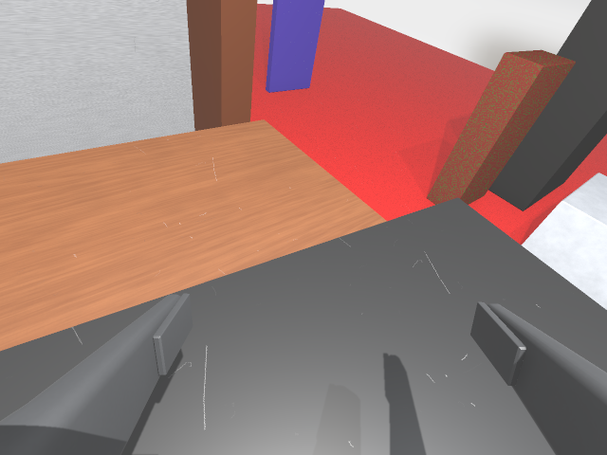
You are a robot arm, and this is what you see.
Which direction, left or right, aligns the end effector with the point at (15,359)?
Left
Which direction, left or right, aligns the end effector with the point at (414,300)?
Right
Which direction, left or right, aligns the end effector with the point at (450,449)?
Right
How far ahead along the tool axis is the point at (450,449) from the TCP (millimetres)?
5 mm
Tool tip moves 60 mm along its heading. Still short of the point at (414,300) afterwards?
Yes
